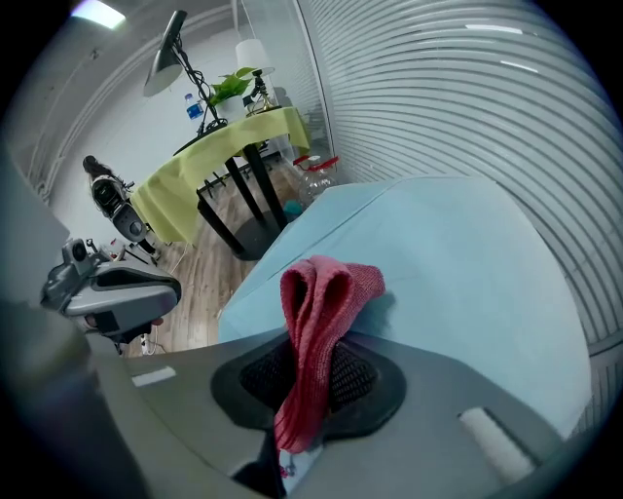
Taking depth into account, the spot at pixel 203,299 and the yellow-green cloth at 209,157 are 38.9 in apart.
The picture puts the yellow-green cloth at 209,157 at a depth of 13.6 in.
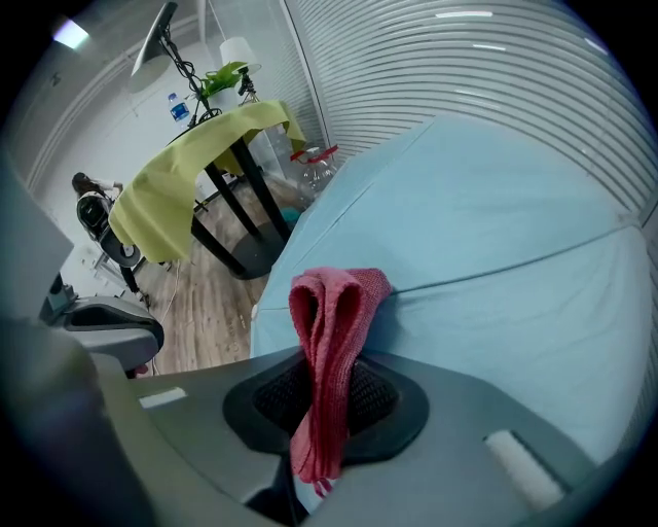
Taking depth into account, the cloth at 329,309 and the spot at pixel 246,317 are 35.4 in apart.
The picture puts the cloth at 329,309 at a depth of 3.0 in.
